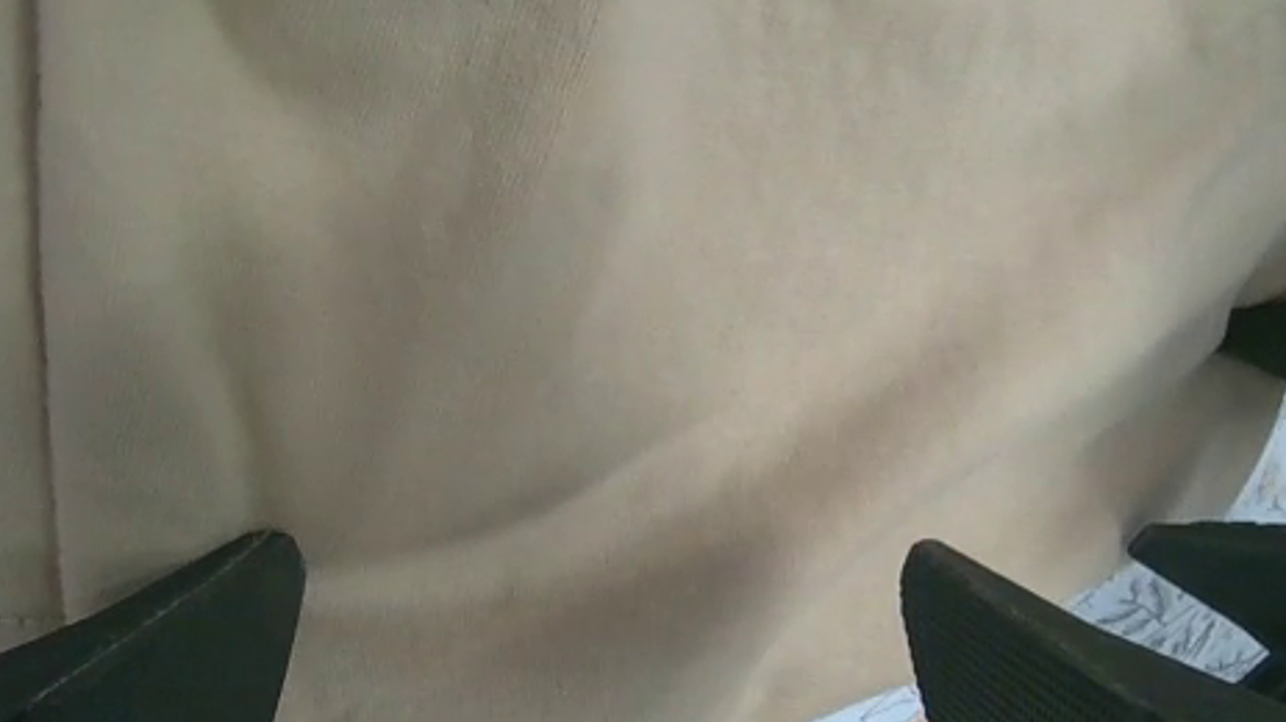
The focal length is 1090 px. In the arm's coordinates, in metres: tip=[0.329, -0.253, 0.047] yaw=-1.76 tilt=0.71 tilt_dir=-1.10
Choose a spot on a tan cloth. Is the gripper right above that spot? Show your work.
Tan cloth: at (618, 195)
Where the gripper would land: (509, 493)
Offset right in the picture ≈ 0.017 m
Offset up in the picture ≈ 0.044 m
Picture right, in the arm's axes = (cos(yaw), sin(yaw)) = (cos(-1.76), sin(-1.76)) = (-0.188, -0.982)
Picture up, in the arm's axes = (-sin(yaw), cos(yaw)) = (0.982, -0.188)
Move = offset right × picture right + offset up × picture up = 0.017 × (-0.188, -0.982) + 0.044 × (0.982, -0.188) = (0.040, -0.025) m
New position = tip + move = (0.329, -0.253) + (0.040, -0.025) = (0.369, -0.278) m
Distance to move = √(0.040² + (-0.025)²) = 0.047 m
Lined up (within 0.02 m)? 0.047 ≥ 0.02, so no
